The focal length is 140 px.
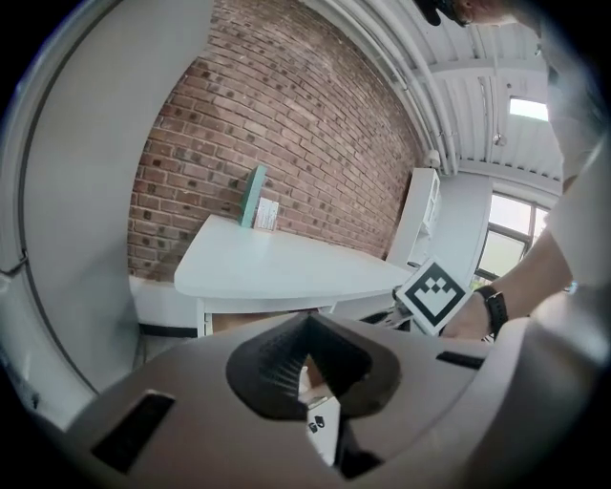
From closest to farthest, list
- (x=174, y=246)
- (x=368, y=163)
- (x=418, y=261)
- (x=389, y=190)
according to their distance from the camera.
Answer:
(x=174, y=246) → (x=368, y=163) → (x=389, y=190) → (x=418, y=261)

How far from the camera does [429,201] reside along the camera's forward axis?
1.244m

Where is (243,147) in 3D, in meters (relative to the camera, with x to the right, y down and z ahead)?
(-0.288, -0.457, 0.563)

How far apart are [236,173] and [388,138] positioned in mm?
1370

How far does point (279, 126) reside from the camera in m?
0.605

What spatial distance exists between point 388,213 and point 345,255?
1036 millimetres

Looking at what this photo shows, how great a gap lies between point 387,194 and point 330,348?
1561 millimetres

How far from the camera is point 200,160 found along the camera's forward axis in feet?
1.599

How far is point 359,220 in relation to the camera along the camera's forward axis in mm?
1161

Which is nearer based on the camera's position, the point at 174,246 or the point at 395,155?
the point at 174,246

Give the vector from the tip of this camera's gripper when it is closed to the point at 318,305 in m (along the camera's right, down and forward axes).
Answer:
(0.023, 0.094, 0.228)

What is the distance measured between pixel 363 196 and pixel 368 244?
0.496 metres

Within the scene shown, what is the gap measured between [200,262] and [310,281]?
185mm

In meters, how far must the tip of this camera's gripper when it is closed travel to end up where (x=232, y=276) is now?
0.126

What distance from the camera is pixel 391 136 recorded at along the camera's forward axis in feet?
3.540

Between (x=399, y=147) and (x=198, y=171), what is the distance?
1780mm

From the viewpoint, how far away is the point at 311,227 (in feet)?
3.019

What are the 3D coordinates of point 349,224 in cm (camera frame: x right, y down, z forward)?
(35.4, -16.5, 111.5)

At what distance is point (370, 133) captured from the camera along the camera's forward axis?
931mm

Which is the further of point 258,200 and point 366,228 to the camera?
point 366,228

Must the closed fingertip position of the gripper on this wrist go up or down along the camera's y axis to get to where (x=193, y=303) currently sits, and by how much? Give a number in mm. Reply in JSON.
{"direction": "down", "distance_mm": 261}

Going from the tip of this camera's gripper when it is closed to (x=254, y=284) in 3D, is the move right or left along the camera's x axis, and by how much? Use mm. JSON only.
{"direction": "left", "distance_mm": 76}

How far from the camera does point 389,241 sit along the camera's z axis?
1.605m

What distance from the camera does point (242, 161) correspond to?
58.6cm

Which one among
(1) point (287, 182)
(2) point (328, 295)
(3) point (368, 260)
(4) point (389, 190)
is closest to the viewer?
(2) point (328, 295)

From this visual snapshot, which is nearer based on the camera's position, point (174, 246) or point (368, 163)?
point (174, 246)

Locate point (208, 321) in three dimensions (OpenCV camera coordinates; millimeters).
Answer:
(-180, 141, 219)
